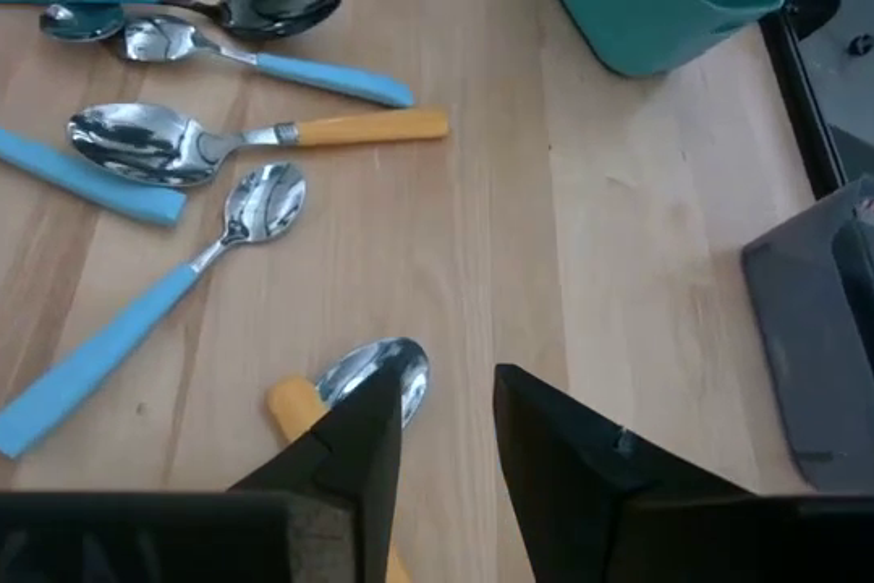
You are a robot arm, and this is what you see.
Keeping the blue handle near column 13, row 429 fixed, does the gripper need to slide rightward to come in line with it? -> No
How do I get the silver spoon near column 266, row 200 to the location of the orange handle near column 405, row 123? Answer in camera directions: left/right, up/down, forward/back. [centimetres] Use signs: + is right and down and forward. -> 6.2, -5.1, 5.6
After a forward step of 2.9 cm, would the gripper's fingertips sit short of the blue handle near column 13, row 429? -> Yes
